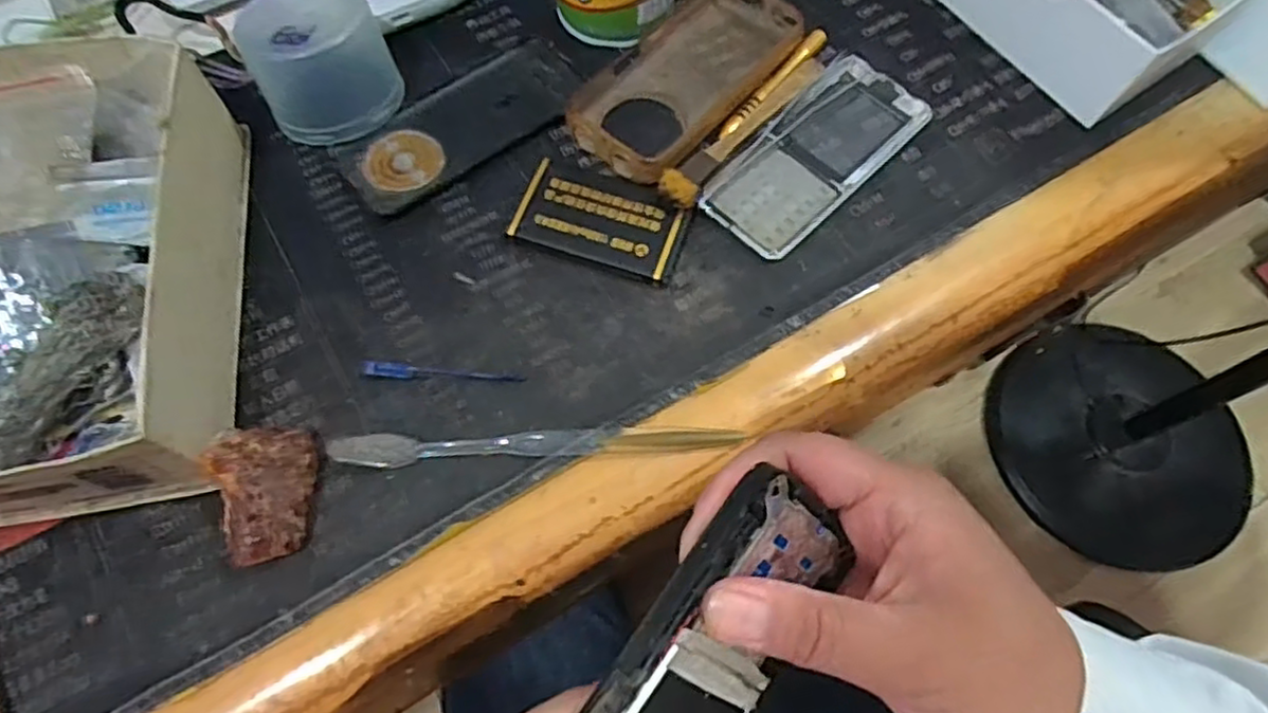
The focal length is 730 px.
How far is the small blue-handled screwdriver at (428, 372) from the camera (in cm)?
31.2
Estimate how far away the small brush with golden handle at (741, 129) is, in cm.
36.3
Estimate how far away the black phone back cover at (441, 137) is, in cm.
36.9
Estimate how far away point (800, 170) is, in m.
0.36
